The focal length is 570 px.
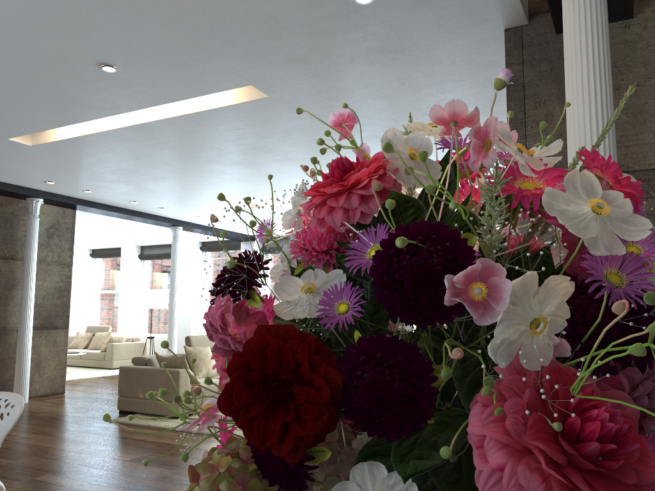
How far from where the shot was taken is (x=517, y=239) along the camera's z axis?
0.66 meters

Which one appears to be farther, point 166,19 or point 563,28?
point 166,19

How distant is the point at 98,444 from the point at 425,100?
14.4 ft

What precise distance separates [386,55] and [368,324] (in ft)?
11.7

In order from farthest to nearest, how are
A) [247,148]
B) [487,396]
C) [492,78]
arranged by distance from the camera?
[247,148], [492,78], [487,396]

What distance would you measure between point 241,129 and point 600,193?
5.21 meters

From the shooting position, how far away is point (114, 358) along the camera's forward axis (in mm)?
12487

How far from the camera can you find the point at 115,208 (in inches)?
367

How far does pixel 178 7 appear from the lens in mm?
3257

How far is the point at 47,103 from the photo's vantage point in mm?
4754

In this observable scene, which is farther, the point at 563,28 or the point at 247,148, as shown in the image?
the point at 247,148

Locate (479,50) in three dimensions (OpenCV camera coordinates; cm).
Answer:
(101, -129, 376)

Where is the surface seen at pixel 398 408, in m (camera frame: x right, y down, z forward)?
(0.05, 0.11, 0.38)

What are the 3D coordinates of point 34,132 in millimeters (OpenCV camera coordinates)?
(-2855, -1101, 5534)

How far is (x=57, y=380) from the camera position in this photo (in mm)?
8701

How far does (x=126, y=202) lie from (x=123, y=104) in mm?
4481

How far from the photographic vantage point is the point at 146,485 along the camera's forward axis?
4.16m

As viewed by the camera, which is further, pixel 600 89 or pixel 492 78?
pixel 492 78

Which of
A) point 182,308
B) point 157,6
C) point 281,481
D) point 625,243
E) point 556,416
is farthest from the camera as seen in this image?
point 182,308

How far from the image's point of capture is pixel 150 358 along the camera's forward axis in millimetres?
7219

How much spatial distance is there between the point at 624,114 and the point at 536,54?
2.06ft

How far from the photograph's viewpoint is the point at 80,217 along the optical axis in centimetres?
1039

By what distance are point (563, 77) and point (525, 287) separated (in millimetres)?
3329
